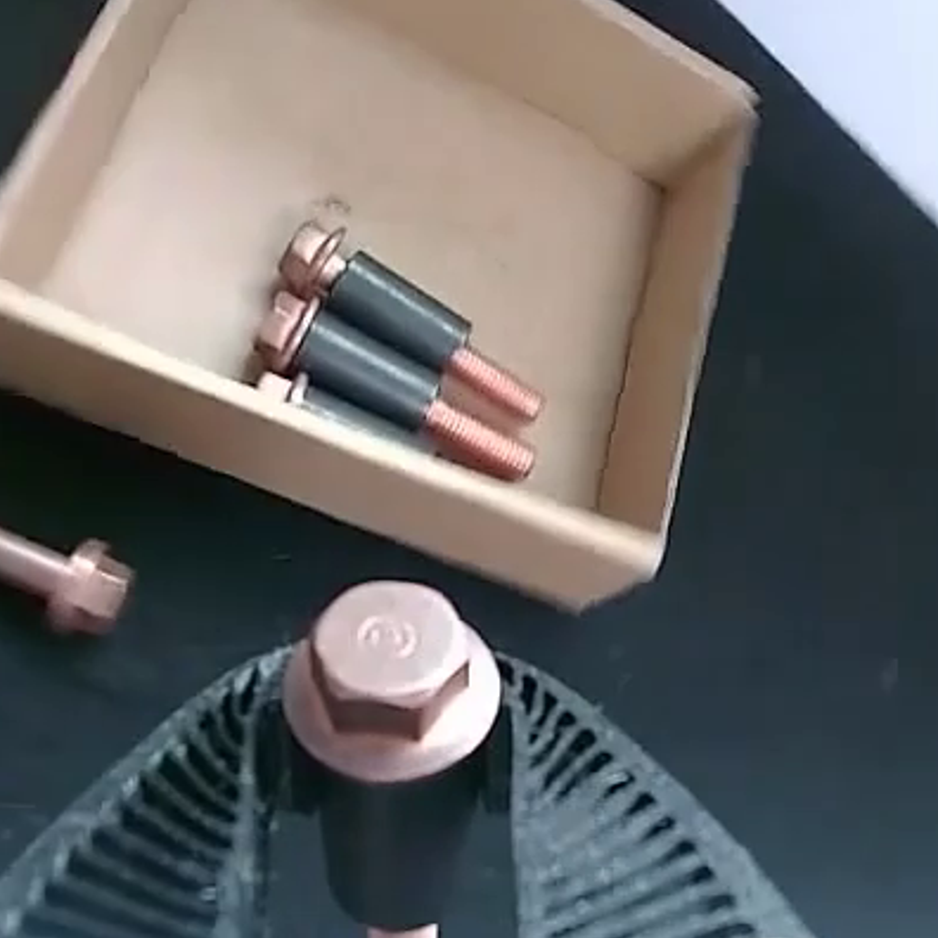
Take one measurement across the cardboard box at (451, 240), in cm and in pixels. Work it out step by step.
Real size ≈ 16.5 cm
Endpoints: (59, 87), (705, 340)
Size in the image = √((705 - 59)² + (340 - 87)²) = 694 px
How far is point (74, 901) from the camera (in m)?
0.09
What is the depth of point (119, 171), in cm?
27.1
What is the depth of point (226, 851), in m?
0.10
